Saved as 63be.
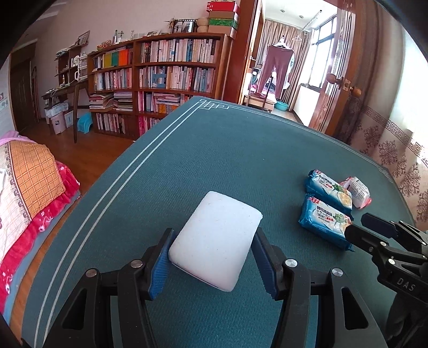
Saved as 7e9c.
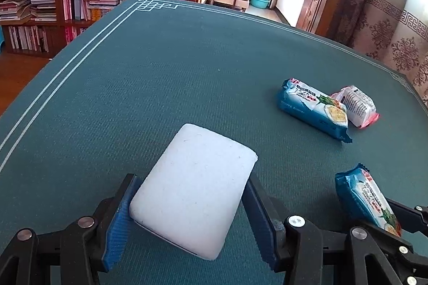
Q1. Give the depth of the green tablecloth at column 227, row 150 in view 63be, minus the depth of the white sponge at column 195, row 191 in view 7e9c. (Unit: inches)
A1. 6.3 inches

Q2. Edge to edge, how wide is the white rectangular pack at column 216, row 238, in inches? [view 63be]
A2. 1.7 inches

